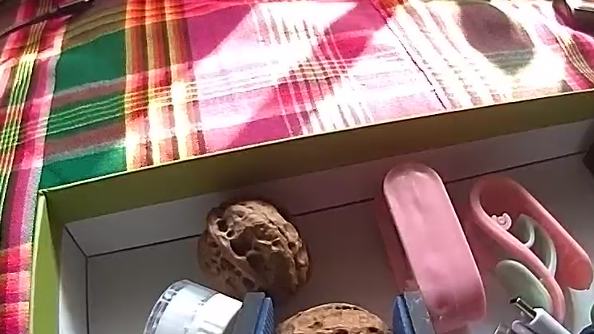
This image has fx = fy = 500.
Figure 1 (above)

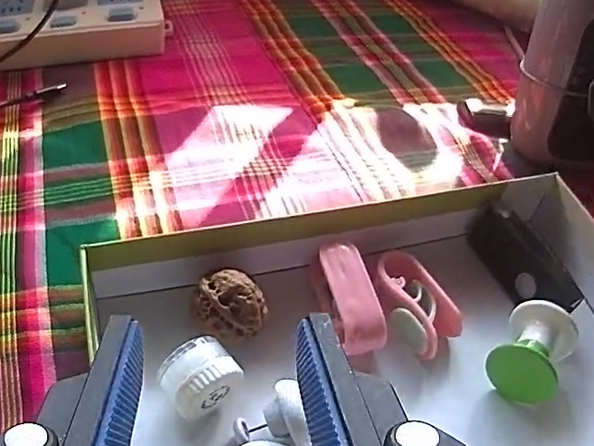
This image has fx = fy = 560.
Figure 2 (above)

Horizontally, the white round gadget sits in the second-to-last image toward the left.
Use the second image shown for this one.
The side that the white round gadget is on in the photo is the left.
